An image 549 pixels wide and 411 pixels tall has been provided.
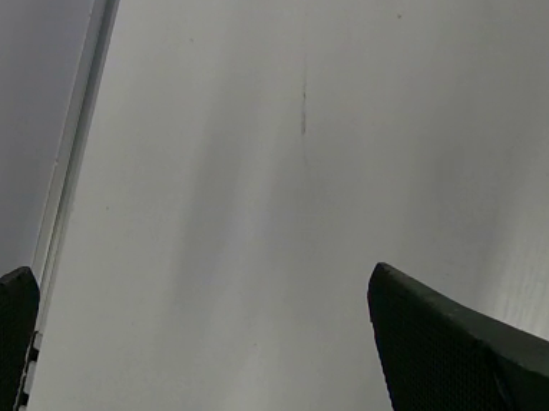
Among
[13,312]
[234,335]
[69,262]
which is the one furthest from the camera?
[69,262]

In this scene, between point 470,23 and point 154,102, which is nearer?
point 470,23

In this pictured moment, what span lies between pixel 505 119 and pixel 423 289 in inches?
6.33

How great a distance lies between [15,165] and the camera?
13.98 inches

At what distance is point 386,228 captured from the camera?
269 millimetres

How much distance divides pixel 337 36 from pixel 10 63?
20.4 centimetres

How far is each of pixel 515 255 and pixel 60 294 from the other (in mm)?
240

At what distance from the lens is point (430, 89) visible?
269mm

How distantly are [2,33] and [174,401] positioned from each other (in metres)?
0.242

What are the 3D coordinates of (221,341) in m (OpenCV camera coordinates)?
(-0.028, 0.070, 0.287)

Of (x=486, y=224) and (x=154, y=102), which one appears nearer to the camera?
(x=486, y=224)

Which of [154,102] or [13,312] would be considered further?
[154,102]

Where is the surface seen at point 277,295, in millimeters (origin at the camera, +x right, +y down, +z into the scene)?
(1, 45, 281)

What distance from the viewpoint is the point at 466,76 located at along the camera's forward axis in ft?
0.869

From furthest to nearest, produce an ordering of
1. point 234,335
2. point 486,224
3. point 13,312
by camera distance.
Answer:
1. point 234,335
2. point 486,224
3. point 13,312

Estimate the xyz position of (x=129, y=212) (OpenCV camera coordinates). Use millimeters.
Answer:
(-82, 4, 309)

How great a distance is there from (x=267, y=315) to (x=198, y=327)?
0.126 feet

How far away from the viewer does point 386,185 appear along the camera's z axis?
271mm

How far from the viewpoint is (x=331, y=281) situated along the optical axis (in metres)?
0.274

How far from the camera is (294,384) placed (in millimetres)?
274

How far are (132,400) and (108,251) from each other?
0.274ft

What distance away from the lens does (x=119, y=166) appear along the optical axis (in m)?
0.314

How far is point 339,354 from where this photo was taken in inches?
10.62
